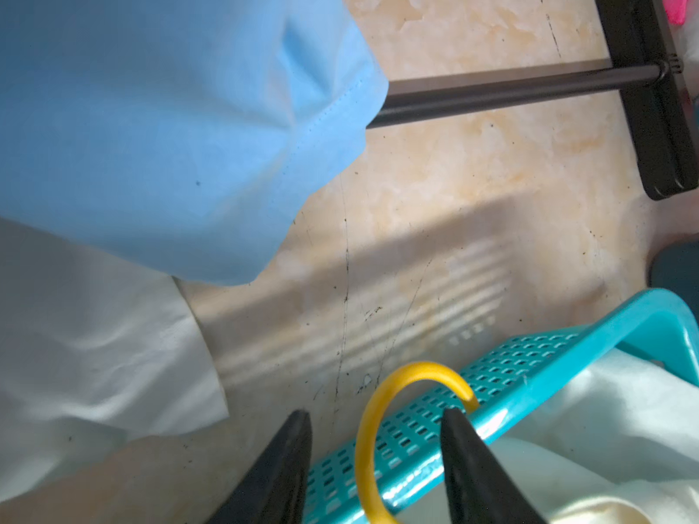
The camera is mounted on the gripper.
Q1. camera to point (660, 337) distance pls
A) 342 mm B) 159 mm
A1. B

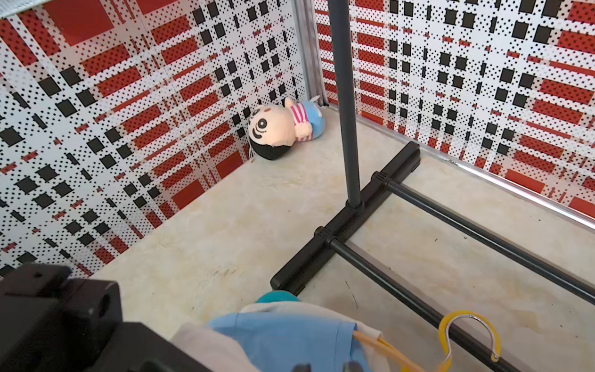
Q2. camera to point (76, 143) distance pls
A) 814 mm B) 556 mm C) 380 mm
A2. B

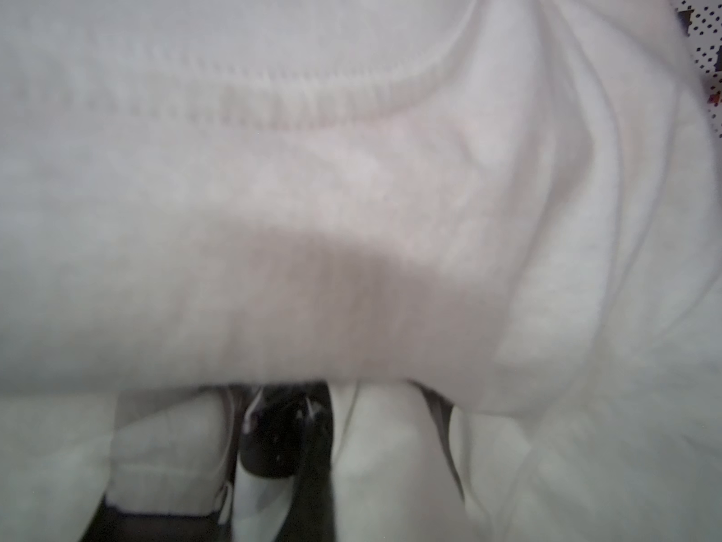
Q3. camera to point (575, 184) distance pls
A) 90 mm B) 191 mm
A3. A

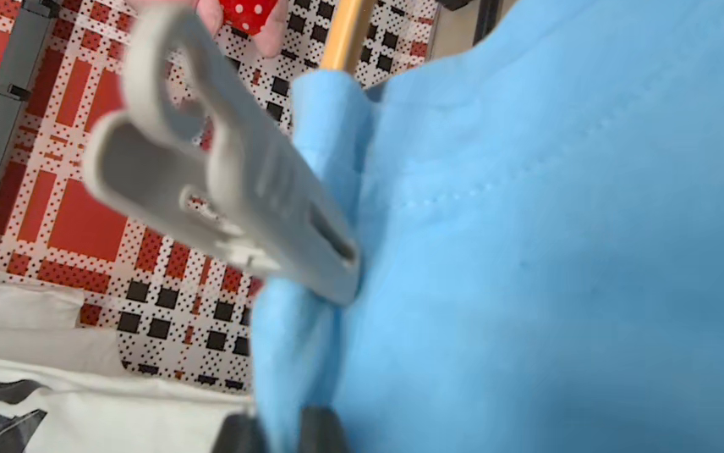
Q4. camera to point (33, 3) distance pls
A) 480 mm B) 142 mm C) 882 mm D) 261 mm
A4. A

